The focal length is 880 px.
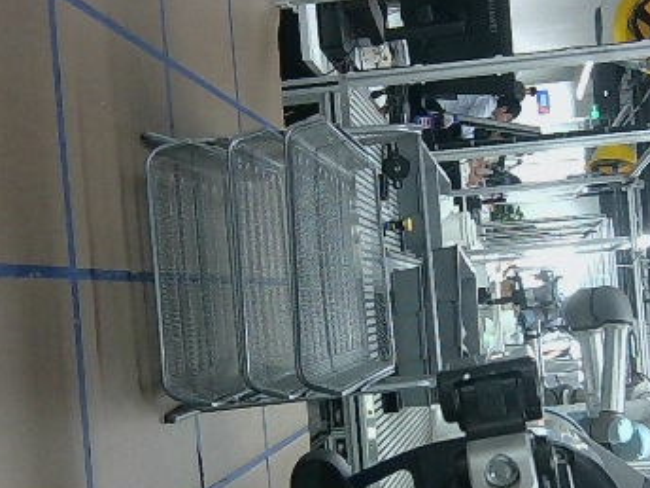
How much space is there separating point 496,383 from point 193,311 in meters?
0.677

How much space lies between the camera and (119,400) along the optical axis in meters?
0.810

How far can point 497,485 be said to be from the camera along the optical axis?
258 mm

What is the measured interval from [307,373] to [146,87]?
1.109 feet

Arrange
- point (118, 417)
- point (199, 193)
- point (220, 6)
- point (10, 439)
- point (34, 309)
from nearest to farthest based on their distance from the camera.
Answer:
point (10, 439)
point (34, 309)
point (118, 417)
point (199, 193)
point (220, 6)

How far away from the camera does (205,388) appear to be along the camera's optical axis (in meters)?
0.903

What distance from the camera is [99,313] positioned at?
0.789 metres

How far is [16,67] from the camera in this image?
705 millimetres

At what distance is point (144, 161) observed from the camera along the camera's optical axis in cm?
91.7

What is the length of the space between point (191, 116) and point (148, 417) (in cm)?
37.0

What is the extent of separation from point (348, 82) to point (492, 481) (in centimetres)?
184.3

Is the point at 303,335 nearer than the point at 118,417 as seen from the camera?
No

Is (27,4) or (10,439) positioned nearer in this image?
(10,439)

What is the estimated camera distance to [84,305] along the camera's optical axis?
30.11 inches

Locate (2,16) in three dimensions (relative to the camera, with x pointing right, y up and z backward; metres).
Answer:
(-0.238, 0.169, -0.696)

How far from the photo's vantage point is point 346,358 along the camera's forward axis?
1.048 m

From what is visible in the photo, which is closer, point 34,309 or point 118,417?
point 34,309

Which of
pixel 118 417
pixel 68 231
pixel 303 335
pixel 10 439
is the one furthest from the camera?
pixel 303 335

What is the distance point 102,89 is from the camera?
33.26 inches

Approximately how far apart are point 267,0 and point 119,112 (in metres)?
0.631

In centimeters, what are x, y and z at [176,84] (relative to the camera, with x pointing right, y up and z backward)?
(-16.5, 17.9, -102.8)

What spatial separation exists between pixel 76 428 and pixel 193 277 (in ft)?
0.773

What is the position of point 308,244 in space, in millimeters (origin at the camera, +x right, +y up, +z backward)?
(-16, -1, -919)
